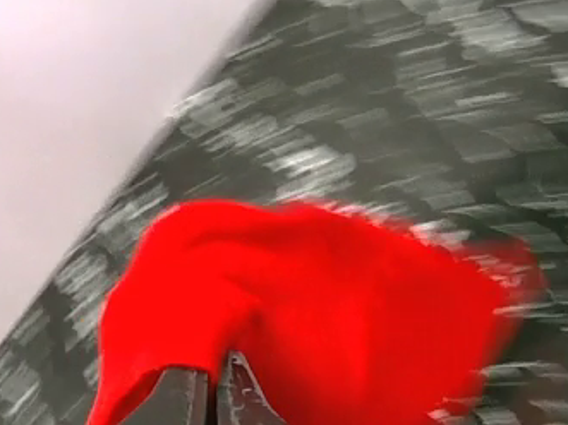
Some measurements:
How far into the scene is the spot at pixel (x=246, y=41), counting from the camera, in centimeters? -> It's about 75.5cm away.
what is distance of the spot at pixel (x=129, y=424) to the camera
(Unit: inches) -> 3.6in, roughly.
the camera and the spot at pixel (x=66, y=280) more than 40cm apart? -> Yes
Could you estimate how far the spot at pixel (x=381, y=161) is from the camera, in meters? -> Approximately 0.637m.
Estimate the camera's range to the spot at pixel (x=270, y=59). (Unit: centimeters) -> It's about 73.3cm away.
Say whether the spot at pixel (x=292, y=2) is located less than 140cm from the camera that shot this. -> Yes
